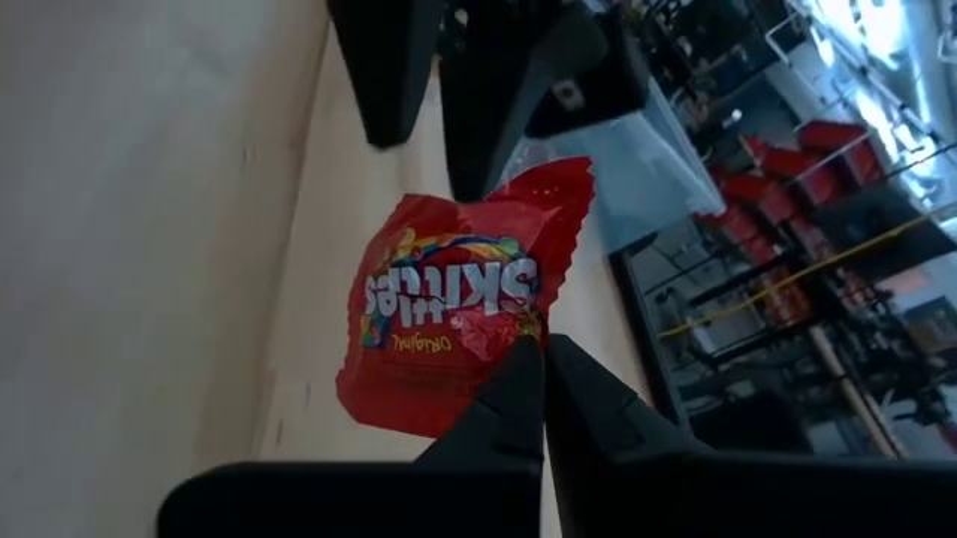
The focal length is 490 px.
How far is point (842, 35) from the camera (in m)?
4.15
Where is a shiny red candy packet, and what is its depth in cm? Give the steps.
Location: (467, 262)
Edge pixels: (366, 254), (546, 314)
Apparent size = sqrt((546 - 366)^2 + (314 - 254)^2) = 190 px
Actual size ≈ 4.6 cm
Distance from the camera = focal length * actual size / apparent size = 490 * 4.6 / 190 = 11.9 cm
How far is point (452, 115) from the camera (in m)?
0.16
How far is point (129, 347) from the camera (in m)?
0.17
